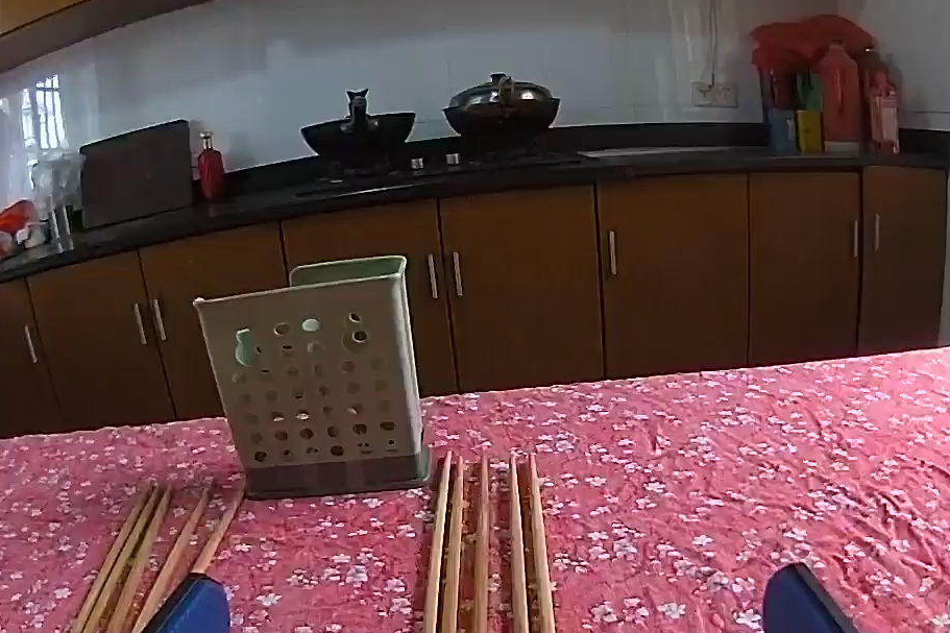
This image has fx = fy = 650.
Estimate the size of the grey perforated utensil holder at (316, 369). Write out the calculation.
Actual span ~ 15.7 cm
Opposite edges: (298, 267), (326, 494)
Apparent span = sqrt((326 - 298)**2 + (494 - 267)**2) = 229 px
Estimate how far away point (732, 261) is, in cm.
159.9
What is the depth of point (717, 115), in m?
1.998
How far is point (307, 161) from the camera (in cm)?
190.4
